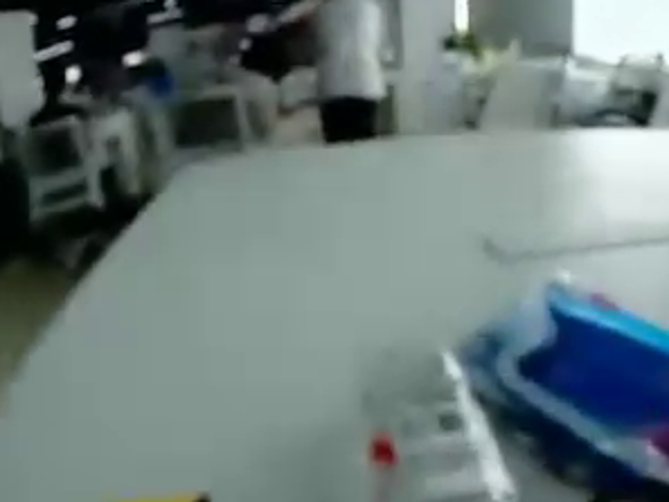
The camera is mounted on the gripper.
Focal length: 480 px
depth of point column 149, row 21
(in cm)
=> 286.6 cm
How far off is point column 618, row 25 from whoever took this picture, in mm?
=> 3134 mm
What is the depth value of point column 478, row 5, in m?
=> 5.363 m
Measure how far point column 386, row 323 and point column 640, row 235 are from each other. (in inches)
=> 12.3 in
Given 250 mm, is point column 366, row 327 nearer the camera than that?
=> no
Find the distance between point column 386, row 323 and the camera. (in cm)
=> 35.6 cm
